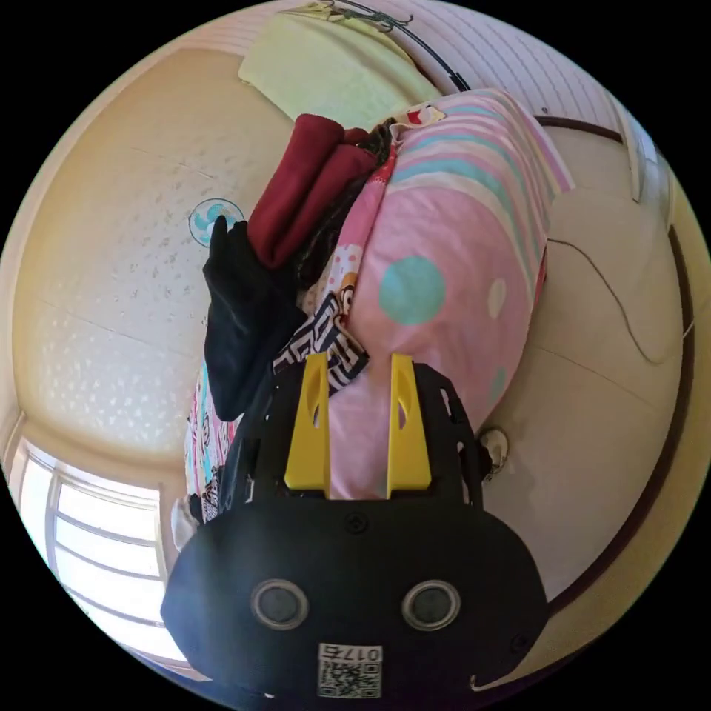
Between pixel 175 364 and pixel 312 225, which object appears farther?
pixel 175 364

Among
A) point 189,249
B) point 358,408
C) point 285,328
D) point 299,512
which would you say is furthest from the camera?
point 189,249

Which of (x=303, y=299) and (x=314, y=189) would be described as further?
(x=303, y=299)

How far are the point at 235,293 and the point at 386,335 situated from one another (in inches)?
10.82

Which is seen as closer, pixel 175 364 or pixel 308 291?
pixel 308 291

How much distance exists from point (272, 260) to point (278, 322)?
11.9cm

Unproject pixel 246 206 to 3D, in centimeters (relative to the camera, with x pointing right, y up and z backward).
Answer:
(-96.5, 140.8, -142.2)

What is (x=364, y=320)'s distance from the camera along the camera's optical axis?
0.24m

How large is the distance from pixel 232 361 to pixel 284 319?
130mm

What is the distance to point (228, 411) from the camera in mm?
393

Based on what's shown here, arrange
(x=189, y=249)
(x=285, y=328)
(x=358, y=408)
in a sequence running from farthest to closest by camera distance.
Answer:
(x=189, y=249) → (x=285, y=328) → (x=358, y=408)

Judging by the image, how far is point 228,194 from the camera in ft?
4.18

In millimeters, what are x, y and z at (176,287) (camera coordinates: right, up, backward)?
(-1583, 667, -1397)

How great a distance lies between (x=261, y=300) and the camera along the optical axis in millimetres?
326

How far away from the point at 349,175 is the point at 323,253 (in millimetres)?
148

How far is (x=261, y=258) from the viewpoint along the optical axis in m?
0.33

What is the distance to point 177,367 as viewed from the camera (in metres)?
1.67

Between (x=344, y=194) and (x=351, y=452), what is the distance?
0.40 meters

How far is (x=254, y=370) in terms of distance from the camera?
0.35m

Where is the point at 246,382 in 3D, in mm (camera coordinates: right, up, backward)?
(-201, -38, -362)

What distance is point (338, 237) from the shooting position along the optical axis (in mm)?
336

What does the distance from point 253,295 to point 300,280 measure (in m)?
0.09

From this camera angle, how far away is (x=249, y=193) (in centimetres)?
137.1
